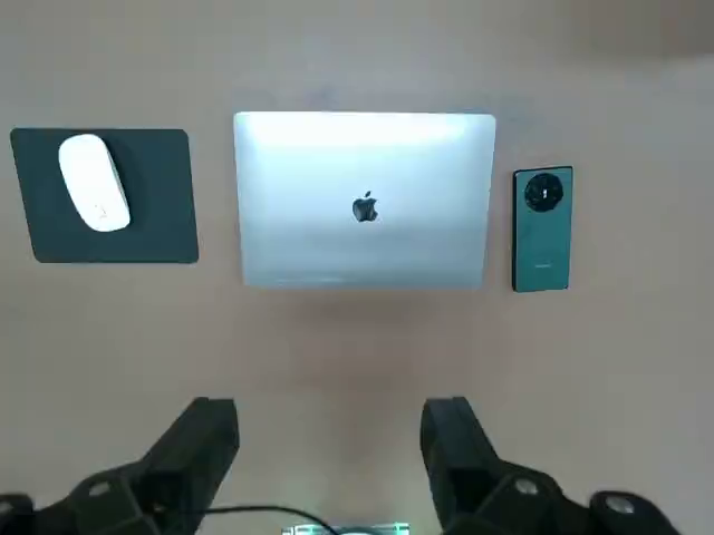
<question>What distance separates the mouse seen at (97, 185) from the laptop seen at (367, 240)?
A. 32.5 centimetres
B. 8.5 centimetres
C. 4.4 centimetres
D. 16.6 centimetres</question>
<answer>A.</answer>
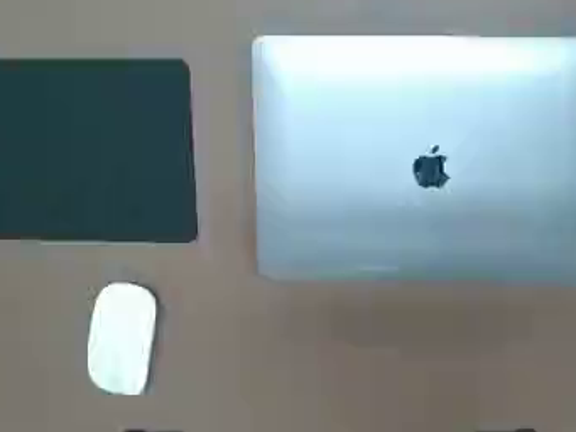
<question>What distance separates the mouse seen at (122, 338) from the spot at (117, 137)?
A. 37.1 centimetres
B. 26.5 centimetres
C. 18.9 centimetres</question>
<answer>C.</answer>
